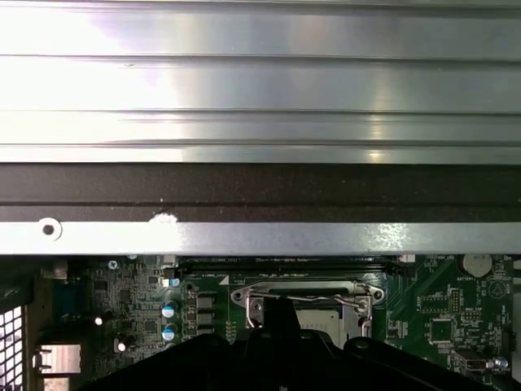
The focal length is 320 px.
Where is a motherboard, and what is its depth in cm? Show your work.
Location: (438, 307)
Edges: (56, 320), (511, 320)
Size in pixels = 511 - 56 = 455 px
True size ≈ 30.5 cm
Distance = focal length * true size / size in pixels = 320 * 30.5 / 455 = 21.5 cm
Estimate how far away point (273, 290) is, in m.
0.215
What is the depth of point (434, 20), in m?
0.233
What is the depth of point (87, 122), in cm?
23.2
